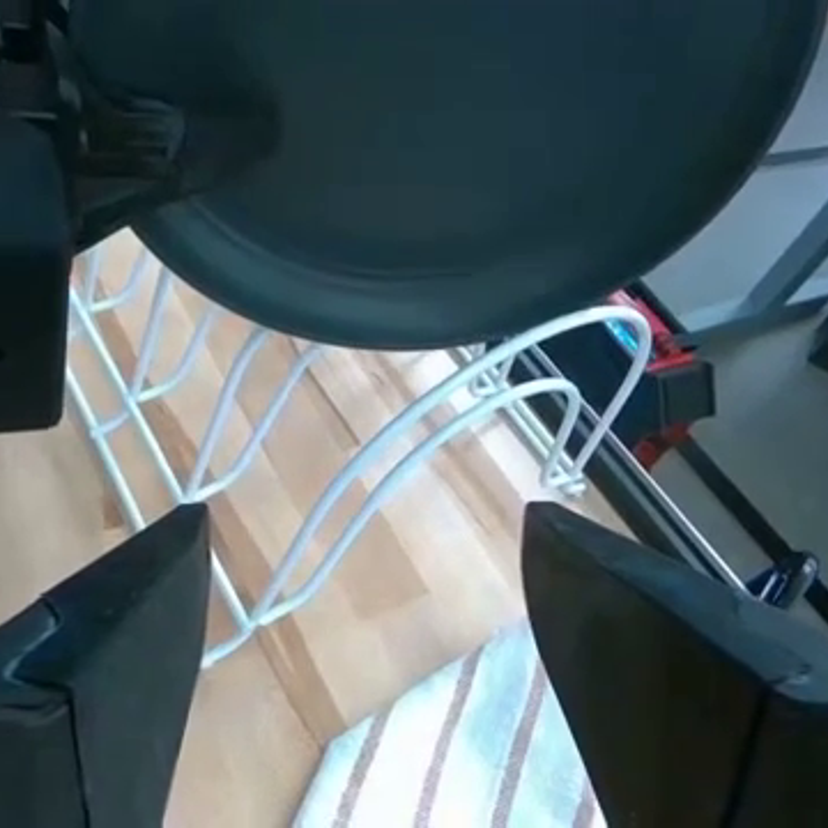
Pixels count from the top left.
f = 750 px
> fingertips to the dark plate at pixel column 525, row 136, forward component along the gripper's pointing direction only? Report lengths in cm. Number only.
15.2
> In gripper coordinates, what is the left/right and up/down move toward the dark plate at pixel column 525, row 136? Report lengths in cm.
right by 5.3, up by 5.3
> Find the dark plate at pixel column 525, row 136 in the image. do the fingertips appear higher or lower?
lower
